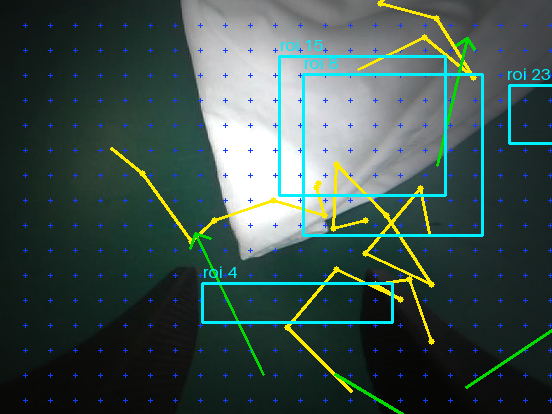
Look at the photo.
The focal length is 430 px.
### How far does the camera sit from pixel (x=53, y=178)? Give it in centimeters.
approximately 22.3 cm

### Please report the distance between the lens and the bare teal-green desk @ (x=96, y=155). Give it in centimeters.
approximately 22.0 cm

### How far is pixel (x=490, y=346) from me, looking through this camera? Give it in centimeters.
approximately 17.8 cm

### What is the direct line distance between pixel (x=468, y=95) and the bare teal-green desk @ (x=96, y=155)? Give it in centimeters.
approximately 17.9 cm

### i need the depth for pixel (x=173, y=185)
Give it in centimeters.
approximately 21.1 cm

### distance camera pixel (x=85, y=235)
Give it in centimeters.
approximately 21.8 cm

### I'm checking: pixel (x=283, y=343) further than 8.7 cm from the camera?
yes

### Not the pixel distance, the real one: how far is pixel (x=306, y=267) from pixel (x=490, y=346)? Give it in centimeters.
approximately 8.3 cm

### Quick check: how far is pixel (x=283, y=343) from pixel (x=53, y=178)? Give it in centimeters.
approximately 14.5 cm

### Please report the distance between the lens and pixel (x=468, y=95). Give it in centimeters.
approximately 18.2 cm

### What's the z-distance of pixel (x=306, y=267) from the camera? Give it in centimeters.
approximately 19.6 cm

